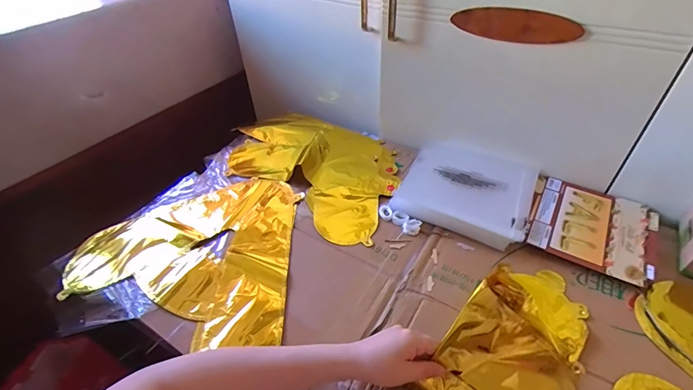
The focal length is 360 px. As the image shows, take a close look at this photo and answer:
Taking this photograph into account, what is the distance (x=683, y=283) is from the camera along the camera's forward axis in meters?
0.533

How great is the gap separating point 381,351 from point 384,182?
1.214ft

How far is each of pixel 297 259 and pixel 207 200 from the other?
23.6 centimetres

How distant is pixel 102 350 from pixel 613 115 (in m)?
1.233

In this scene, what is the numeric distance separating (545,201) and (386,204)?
0.930 ft

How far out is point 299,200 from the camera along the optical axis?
2.228ft

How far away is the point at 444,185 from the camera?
26.55 inches

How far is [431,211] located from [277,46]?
68.2 cm

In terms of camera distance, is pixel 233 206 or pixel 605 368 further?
pixel 233 206

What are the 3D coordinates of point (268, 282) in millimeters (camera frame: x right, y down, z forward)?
(-117, 132, 545)

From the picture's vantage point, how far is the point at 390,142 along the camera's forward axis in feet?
2.710

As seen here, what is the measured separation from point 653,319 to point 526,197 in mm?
246

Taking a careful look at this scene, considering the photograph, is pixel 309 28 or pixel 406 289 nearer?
pixel 406 289

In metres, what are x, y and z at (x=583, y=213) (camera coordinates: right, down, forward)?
(0.411, 0.032, 0.630)

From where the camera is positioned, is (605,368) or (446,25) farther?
(446,25)

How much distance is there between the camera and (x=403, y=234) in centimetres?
61.7

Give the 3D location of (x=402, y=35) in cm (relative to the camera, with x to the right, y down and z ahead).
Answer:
(10.4, -29.8, 67.5)

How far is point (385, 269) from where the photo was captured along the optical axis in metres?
0.567

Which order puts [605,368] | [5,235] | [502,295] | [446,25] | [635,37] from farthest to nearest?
[5,235]
[446,25]
[635,37]
[605,368]
[502,295]

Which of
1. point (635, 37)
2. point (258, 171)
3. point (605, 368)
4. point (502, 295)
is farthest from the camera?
point (258, 171)

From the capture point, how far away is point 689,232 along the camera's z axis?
0.570m

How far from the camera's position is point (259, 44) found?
999 millimetres

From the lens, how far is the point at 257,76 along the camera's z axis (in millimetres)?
1086
